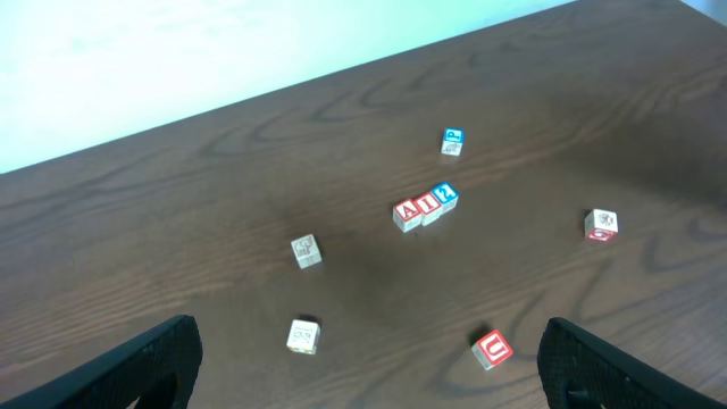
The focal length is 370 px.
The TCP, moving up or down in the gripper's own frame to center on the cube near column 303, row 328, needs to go 0.246 m down.
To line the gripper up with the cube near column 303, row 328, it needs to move 0.072 m to the left.
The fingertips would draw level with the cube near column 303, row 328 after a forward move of 0.250 m.
